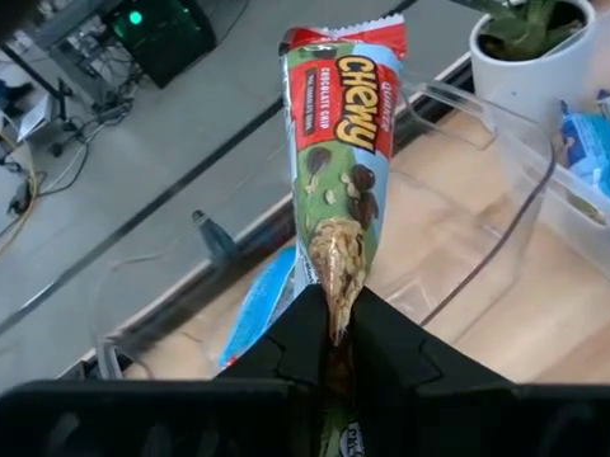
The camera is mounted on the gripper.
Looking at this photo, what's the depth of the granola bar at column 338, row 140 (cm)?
11.0 centimetres

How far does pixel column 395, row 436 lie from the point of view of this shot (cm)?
6.4 centimetres

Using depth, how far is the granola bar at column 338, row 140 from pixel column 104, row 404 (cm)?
8.8 centimetres

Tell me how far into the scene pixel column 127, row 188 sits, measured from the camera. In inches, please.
80.0 inches

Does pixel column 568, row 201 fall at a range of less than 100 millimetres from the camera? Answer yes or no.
no

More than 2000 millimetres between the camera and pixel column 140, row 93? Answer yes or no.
yes

